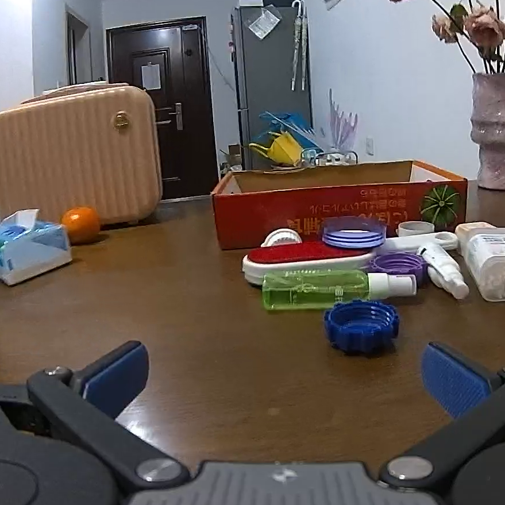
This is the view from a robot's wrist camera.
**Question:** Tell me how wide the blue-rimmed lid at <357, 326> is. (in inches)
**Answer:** About 2.0 in.

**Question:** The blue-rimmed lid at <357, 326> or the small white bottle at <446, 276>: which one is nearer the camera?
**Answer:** The blue-rimmed lid.

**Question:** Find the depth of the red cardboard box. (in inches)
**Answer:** About 20.1 in.

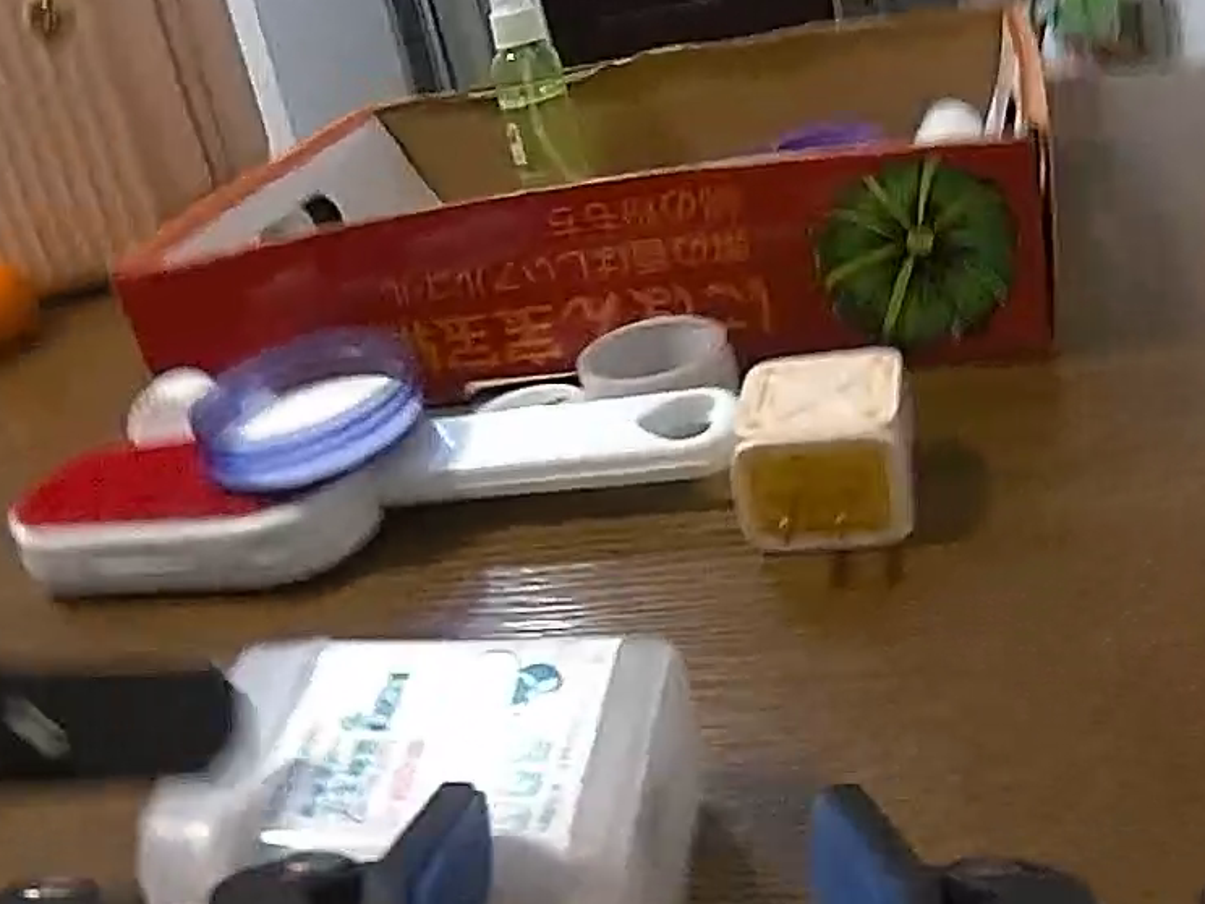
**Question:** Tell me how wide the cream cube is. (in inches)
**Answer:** About 1.6 in.

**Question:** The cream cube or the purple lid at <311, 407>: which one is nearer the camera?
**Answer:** The cream cube.

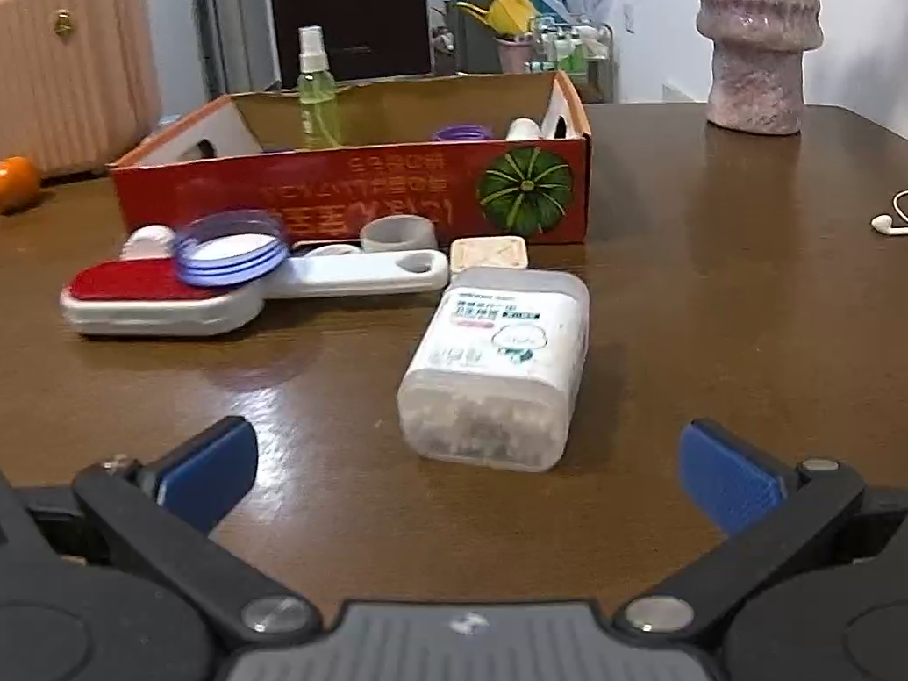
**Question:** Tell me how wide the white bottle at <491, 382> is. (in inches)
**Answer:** About 2.5 in.

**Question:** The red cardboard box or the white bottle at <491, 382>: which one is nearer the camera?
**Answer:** The white bottle.

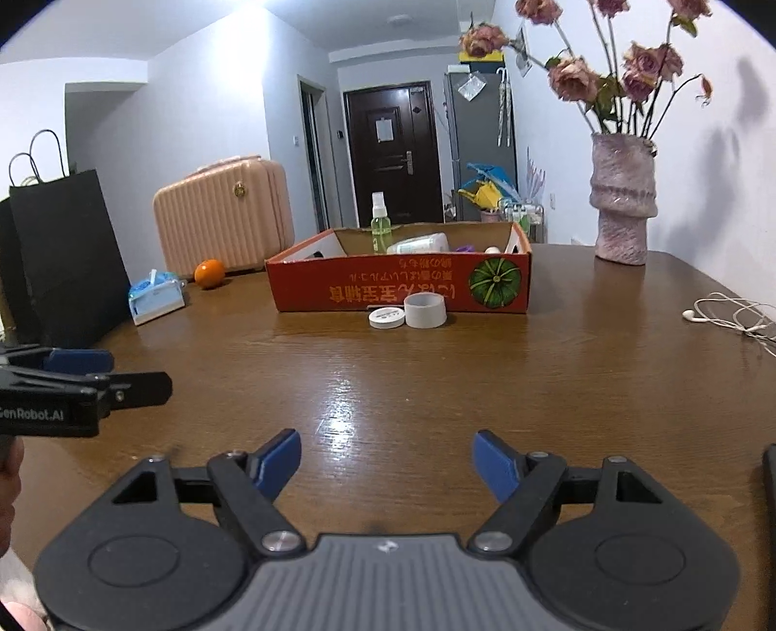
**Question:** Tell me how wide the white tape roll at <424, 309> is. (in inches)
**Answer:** About 1.7 in.

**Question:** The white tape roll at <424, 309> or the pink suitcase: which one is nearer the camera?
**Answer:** The white tape roll.

